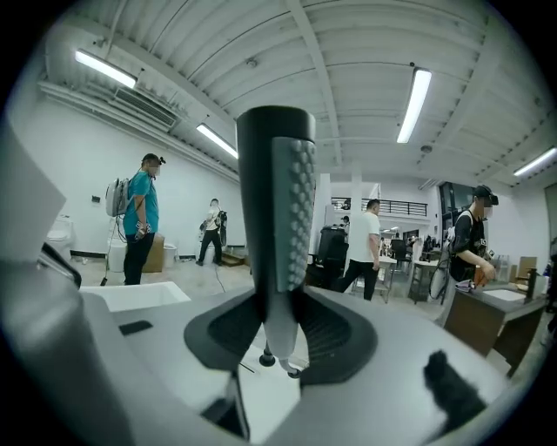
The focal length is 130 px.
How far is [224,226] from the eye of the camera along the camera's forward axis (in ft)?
10.48

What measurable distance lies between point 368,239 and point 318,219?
6.304 feet

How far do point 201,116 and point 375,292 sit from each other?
16.528 feet

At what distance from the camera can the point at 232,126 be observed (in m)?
2.03

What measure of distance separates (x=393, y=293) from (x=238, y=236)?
5019 mm

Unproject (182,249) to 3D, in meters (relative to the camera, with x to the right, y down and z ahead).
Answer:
(-2.602, 0.731, 2.972)

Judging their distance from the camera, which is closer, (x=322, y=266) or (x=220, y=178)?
(x=322, y=266)

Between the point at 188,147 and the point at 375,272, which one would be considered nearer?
the point at 375,272

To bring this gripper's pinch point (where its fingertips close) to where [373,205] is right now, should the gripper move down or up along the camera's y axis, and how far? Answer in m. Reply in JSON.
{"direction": "up", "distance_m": 0.288}

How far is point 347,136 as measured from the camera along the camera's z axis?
81.27 inches

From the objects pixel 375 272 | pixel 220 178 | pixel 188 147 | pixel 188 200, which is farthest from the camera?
pixel 220 178

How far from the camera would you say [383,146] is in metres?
2.00

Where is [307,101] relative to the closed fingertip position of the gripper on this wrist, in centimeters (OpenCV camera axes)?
(40.7, -185.0, 143.2)

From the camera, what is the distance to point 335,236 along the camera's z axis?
261.5 centimetres

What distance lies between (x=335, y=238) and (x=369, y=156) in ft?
6.50

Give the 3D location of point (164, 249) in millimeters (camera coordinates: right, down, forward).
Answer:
(-2286, 546, 2077)

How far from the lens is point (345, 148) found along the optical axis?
241.3 centimetres

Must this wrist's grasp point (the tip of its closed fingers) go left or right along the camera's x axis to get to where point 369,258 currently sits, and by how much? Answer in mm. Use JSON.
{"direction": "right", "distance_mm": 1140}

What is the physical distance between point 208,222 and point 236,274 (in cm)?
141.2

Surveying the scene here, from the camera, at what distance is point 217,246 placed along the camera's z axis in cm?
310.1

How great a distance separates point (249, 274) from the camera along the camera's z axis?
2905 millimetres

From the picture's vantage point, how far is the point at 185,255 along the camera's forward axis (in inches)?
120.57

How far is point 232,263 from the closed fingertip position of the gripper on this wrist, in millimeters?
3592

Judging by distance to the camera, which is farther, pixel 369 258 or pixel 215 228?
pixel 215 228

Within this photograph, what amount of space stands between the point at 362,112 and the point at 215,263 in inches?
176.34

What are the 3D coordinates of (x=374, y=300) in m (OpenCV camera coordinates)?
(1.742, 1.468, 1.921)

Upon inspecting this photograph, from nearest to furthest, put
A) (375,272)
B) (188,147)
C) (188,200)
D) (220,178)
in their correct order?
1. (375,272)
2. (188,147)
3. (188,200)
4. (220,178)
